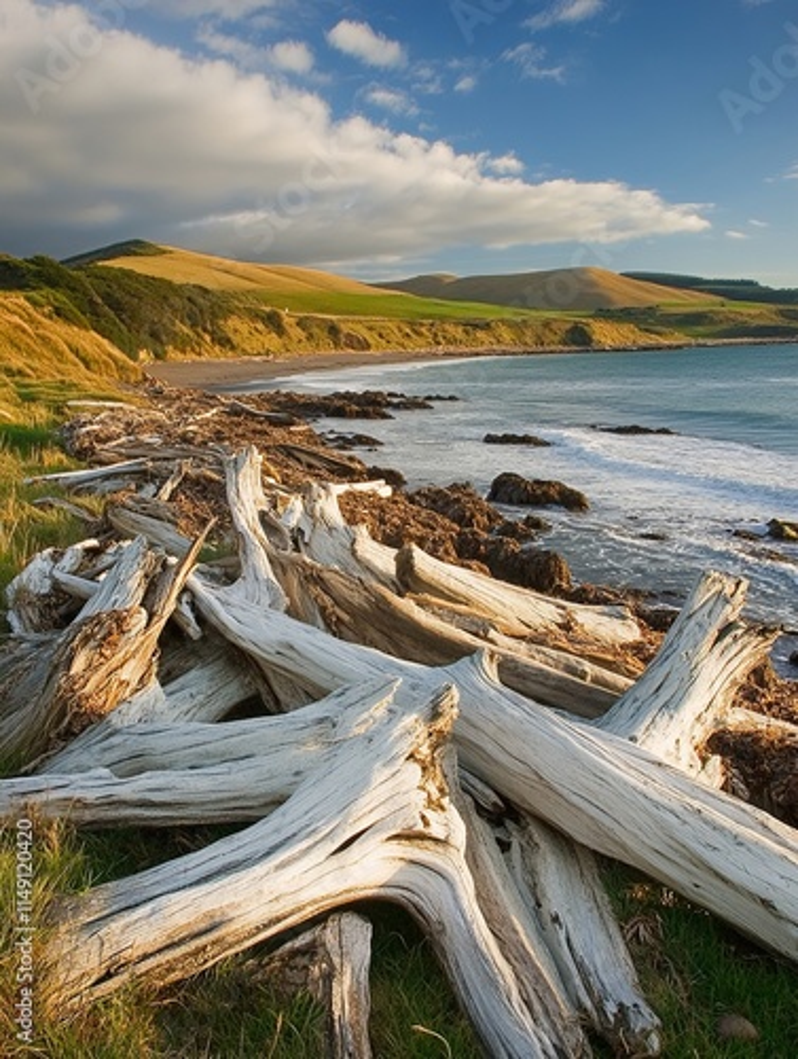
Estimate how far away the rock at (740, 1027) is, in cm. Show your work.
Endpoints: (716, 1027), (757, 1029)
Physical size ≈ 12.0 cm
Apparent size = √((757 − 716)² + (1029 − 1027)²) = 41 px
Focal length ≈ 830 px
Depth = focal length × physical size / apparent size = 830 × 12.0 / 41 = 242.9 cm
